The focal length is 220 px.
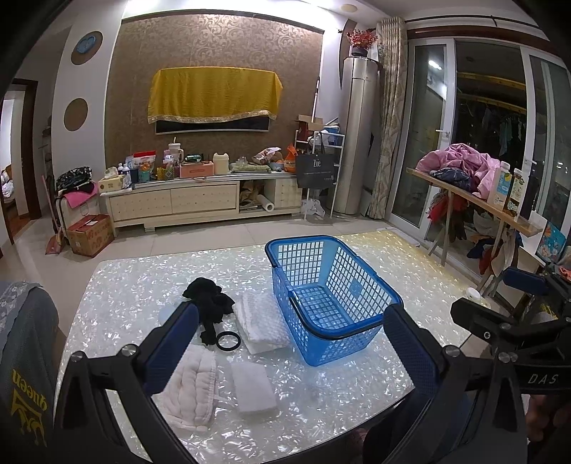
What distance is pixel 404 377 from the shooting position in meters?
0.307

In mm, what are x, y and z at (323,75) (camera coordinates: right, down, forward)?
(354, -1663, 1756)

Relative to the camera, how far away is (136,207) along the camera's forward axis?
4.507ft

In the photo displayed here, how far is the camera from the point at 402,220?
2103mm

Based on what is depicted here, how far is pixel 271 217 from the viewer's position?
1999 millimetres

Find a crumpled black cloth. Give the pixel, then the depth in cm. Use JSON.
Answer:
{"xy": [209, 303], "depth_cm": 39.4}

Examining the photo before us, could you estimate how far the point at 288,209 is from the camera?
2.013 metres

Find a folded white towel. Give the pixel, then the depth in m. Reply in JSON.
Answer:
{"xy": [262, 321], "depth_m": 0.387}

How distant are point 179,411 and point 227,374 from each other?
0.369 ft

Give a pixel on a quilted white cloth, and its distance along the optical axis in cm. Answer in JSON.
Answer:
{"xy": [189, 386], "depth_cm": 27.1}

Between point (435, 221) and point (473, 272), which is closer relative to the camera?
point (435, 221)

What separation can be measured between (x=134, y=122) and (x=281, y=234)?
1.629 metres

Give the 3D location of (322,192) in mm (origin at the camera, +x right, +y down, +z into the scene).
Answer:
(345, -474, 2172)

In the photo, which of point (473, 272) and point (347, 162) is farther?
point (347, 162)

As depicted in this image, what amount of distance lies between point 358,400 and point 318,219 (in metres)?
1.884

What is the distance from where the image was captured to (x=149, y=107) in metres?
1.264

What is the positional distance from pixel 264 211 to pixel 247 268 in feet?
4.462

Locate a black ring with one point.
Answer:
[228, 339]

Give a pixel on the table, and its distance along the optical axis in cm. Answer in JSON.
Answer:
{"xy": [357, 386], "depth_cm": 30.2}

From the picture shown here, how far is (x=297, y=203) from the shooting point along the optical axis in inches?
79.76

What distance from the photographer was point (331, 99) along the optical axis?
190.4cm

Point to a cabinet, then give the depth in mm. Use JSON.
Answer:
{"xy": [200, 200], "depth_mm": 1606}

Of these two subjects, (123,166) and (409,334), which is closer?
(409,334)
